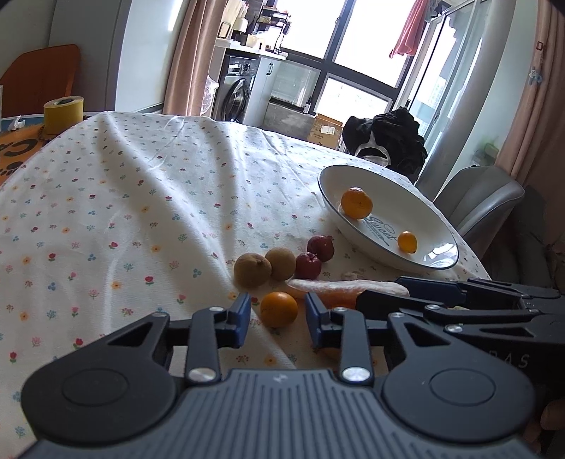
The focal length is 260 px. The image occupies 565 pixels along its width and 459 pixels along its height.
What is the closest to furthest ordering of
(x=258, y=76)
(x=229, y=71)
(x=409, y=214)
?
(x=409, y=214)
(x=229, y=71)
(x=258, y=76)

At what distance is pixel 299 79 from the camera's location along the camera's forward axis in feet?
8.122

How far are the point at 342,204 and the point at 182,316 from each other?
0.216 m

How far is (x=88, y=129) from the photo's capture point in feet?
1.015

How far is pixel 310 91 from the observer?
2.522m

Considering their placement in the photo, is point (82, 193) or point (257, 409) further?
point (82, 193)

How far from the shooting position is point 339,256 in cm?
26.1

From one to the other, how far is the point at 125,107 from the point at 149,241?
890 millimetres

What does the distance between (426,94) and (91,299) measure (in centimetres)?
239.1

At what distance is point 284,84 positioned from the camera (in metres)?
2.520

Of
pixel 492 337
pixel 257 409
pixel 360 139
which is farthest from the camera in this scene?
pixel 360 139

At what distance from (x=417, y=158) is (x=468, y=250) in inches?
34.86

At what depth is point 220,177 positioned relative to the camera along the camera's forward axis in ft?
1.016

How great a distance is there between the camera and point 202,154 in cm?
34.9

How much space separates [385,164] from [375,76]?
5.791 ft

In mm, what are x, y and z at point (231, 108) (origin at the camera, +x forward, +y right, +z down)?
(1713, -344, -913)

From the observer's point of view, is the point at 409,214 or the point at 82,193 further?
the point at 409,214

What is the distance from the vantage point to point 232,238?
232mm

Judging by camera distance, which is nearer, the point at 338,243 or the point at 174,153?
the point at 338,243

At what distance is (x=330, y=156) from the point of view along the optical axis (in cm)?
50.5

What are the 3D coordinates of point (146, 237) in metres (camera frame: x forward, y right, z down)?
(0.201, -0.112, 0.001)

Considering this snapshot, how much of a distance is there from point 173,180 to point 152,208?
64mm

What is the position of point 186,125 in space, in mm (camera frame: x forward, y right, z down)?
(427, -170, -200)
